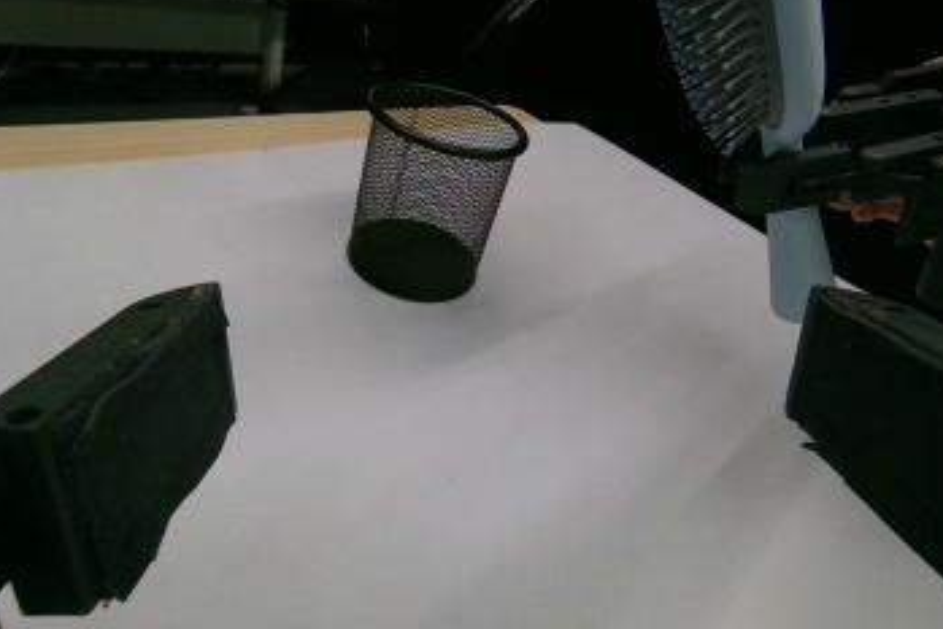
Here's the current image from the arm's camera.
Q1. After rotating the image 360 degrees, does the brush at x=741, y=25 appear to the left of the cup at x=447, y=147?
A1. no

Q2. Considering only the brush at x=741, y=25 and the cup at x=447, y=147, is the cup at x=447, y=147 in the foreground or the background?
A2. the background

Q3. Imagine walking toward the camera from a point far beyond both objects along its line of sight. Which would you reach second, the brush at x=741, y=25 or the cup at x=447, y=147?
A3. the brush

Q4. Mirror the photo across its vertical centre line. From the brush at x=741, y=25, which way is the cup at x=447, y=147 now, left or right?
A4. right

